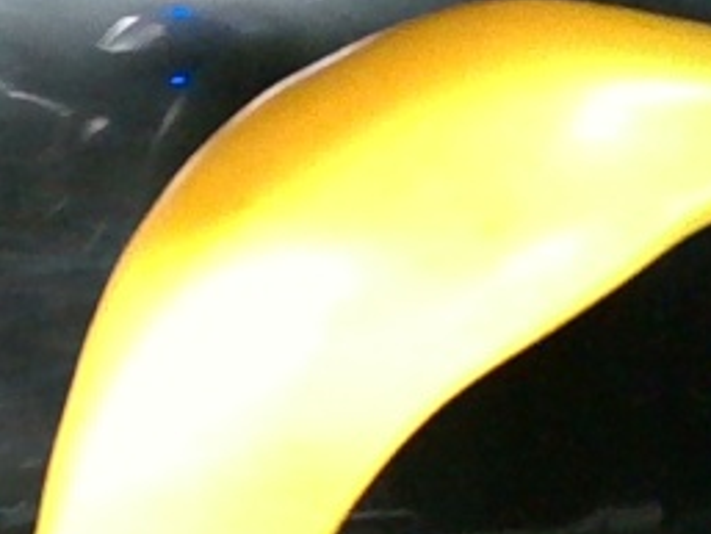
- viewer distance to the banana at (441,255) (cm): 10.4
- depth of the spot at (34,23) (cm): 16.5
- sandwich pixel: Not in this picture.
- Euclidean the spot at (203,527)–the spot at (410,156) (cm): 4.3
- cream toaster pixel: Not found.
